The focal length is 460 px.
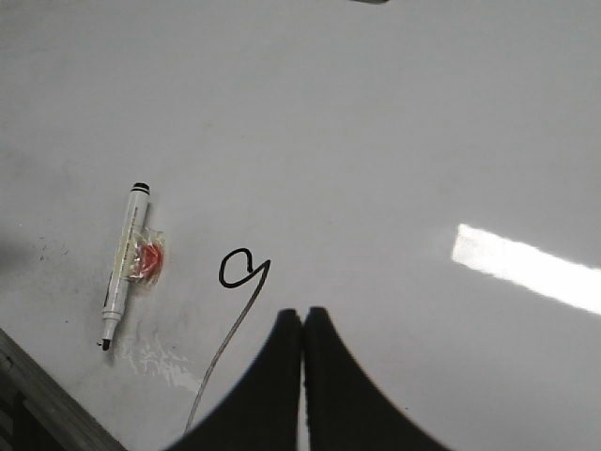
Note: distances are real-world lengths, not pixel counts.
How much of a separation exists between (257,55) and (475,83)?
0.733 feet

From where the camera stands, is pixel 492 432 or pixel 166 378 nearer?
pixel 492 432

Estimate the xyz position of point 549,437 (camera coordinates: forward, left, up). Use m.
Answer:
(0.251, -0.133, -0.120)

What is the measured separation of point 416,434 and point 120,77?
55.8 centimetres

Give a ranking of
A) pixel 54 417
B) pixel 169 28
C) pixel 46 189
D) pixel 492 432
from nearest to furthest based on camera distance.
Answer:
pixel 492 432, pixel 54 417, pixel 46 189, pixel 169 28

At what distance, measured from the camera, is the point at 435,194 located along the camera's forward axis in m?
0.34

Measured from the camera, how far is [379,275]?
12.75 inches

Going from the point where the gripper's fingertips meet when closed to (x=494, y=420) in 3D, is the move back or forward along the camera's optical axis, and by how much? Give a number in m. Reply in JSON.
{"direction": "forward", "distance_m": 0.146}

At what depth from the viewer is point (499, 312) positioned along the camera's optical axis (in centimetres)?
28.9

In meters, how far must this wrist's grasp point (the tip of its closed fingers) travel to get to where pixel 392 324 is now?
0.20

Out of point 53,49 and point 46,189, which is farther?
point 53,49

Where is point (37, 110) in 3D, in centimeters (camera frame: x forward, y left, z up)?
(55.4, 31.9, 12.6)

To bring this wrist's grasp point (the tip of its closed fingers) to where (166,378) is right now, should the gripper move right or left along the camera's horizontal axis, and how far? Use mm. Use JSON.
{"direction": "left", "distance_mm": 101}

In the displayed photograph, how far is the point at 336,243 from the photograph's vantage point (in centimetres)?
34.6

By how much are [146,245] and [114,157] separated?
128 mm

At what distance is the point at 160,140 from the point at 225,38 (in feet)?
0.47

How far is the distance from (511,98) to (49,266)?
16.55 inches

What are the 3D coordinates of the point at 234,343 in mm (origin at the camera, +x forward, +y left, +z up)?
(334, 51, -92)

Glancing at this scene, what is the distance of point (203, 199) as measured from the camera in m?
0.41

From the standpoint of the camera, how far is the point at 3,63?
2.088ft

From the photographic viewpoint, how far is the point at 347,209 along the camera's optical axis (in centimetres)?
35.8

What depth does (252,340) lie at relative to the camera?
33.1 centimetres

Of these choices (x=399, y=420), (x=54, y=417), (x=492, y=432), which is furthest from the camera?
(x=54, y=417)

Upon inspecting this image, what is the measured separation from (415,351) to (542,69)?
0.803 ft

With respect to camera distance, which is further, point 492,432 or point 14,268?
point 14,268

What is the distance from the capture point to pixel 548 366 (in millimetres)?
267

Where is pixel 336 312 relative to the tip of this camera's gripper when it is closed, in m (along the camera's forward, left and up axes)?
(0.203, -0.022, -0.036)
